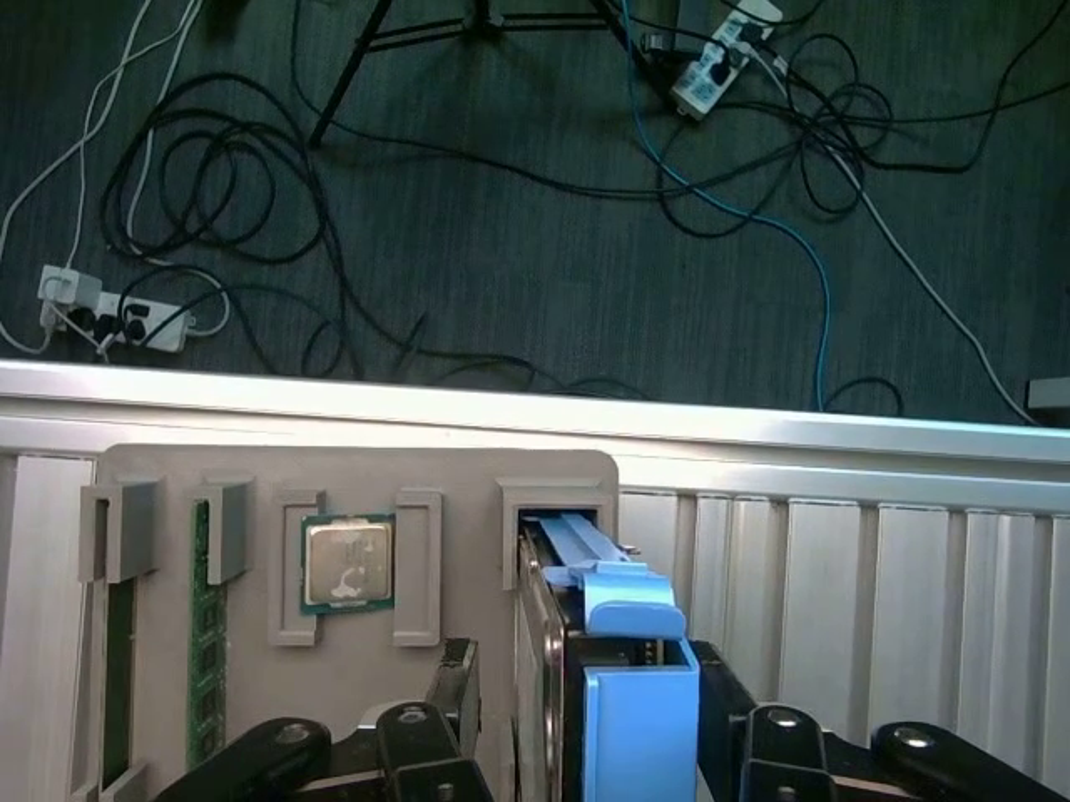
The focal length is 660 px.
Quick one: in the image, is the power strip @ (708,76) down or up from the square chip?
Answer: up
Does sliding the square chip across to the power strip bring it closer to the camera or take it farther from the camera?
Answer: farther
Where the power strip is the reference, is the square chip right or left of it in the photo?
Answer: left
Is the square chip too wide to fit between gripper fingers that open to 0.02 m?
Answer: Yep.
